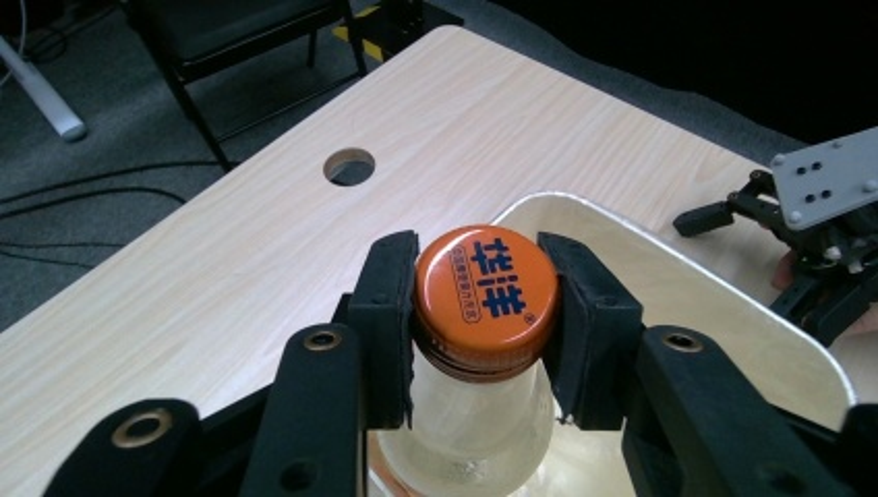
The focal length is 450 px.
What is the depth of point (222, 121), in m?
1.384
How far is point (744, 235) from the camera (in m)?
0.382
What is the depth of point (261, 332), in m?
0.342
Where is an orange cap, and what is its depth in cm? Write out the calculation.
Position in the image: (485, 280)
Endpoints: (486, 226), (486, 379)
Size in pixels = 379 - 226 = 153 px
Actual size: about 3.1 cm
Distance = focal length * actual size / size in pixels = 450 * 3.1 / 153 = 9.1 cm
